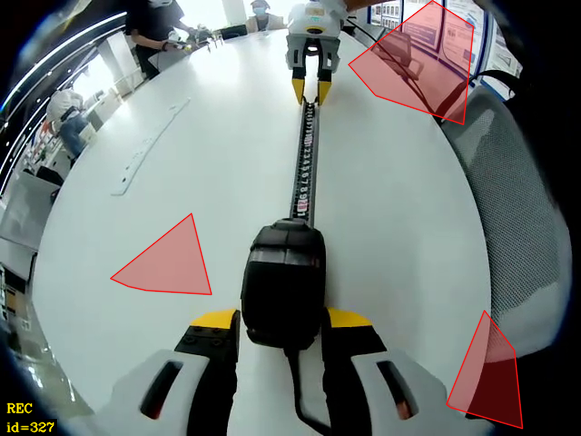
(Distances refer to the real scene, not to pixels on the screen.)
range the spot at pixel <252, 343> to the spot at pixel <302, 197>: 155 millimeters
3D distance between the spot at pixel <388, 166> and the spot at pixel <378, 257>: 128 millimeters
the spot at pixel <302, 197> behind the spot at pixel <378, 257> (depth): 32 millimeters
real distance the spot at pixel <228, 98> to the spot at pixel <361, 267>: 407 millimeters
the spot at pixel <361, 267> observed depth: 170 millimeters
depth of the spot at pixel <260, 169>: 233 millimeters
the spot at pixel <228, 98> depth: 342 millimeters
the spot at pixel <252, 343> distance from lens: 145 millimeters
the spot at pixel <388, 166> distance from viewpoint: 223 millimeters
